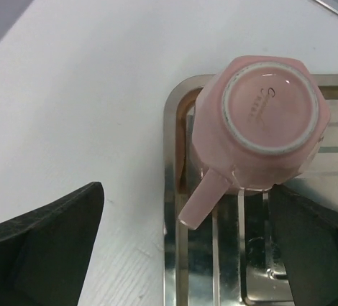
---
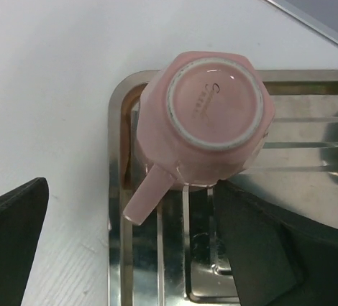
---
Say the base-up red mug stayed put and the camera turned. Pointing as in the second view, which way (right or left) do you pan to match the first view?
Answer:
left
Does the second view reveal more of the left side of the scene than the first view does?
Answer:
no
